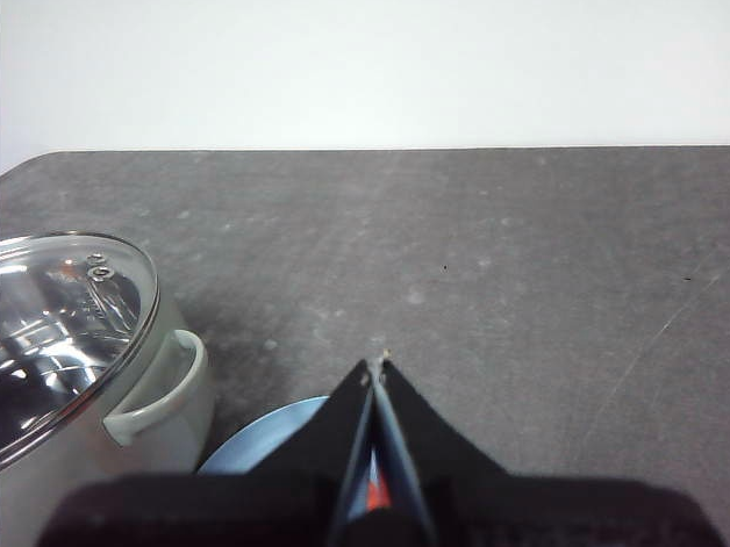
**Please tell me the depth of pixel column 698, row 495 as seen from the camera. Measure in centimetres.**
32.6 cm

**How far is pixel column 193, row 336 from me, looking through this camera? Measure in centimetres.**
32.4 cm

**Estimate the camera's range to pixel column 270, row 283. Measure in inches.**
21.9 in

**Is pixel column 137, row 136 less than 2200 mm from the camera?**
Yes

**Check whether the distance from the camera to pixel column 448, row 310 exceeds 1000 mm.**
No

